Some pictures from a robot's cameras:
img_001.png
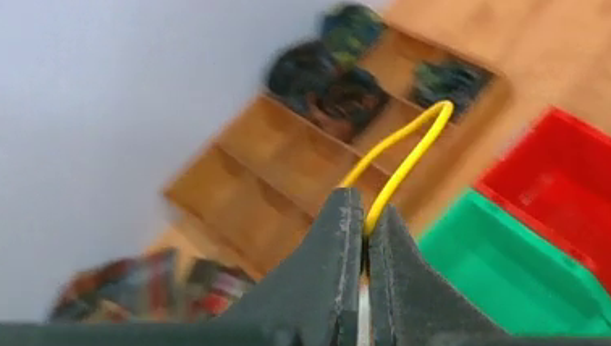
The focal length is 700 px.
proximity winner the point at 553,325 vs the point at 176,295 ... the point at 553,325
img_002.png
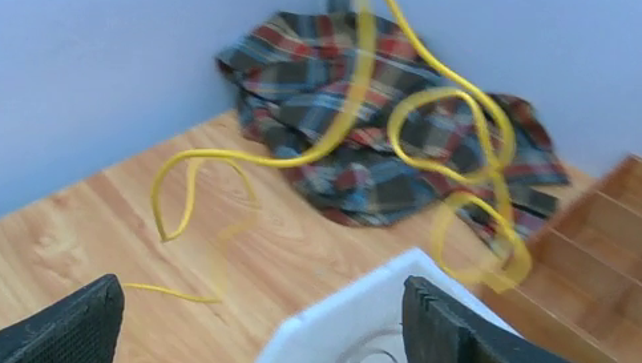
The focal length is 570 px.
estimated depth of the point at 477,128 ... 73 centimetres
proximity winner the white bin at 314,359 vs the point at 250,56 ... the white bin at 314,359
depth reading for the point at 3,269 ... 55 centimetres
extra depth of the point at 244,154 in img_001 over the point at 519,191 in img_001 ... 17 centimetres
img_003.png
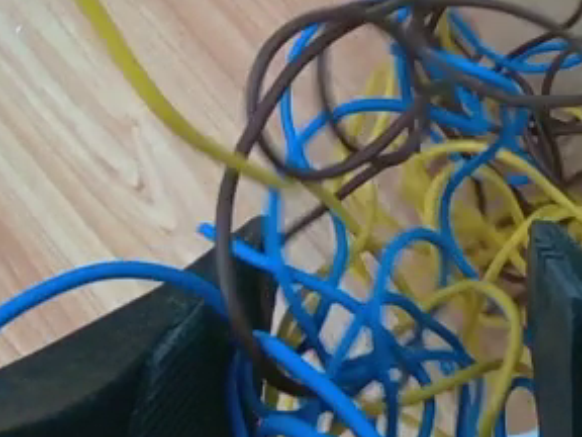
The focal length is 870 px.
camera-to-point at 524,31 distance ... 21 centimetres
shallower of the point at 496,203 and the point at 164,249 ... the point at 496,203
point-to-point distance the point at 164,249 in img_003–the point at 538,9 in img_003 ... 11 centimetres
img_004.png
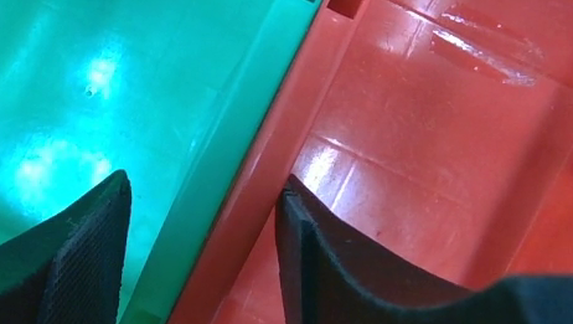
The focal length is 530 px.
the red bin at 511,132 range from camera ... 20 centimetres
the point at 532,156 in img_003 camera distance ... 20 centimetres
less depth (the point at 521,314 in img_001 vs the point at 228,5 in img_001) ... the point at 521,314 in img_001
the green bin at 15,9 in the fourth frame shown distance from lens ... 19 centimetres
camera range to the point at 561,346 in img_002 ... 48 centimetres
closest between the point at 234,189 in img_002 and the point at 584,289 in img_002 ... the point at 584,289 in img_002
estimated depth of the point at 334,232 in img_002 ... 61 centimetres
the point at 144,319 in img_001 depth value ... 81 centimetres
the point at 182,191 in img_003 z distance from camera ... 24 centimetres
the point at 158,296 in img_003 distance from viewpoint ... 11 centimetres
